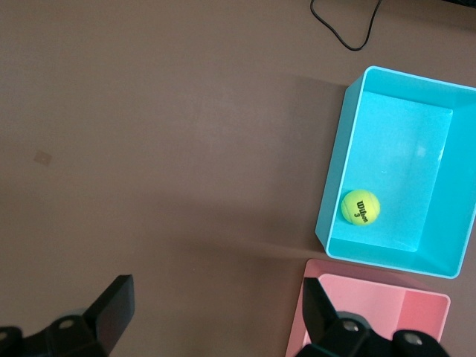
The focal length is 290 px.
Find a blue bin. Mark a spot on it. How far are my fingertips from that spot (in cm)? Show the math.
Where the fingertips would meet: pixel (220, 284), depth ≈ 16.4 cm
Blue bin: pixel (334, 201), depth ≈ 48.7 cm
Forward = object depth - fingertip depth = 48.7 - 16.4 = 32.3 cm
Right of the fingertips ≈ 17.1 cm
Down from the fingertips ≈ -2.2 cm
Straight-line distance = sqrt(forward^2 + right^2 + down^2) = sqrt(32.3^2 + 17.1^2 + (-2.2)^2) = 36.6 cm
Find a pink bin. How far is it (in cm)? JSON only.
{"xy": [297, 327], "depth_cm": 55.3}
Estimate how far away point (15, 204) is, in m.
0.558
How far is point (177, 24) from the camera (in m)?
0.535
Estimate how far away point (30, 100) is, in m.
0.541
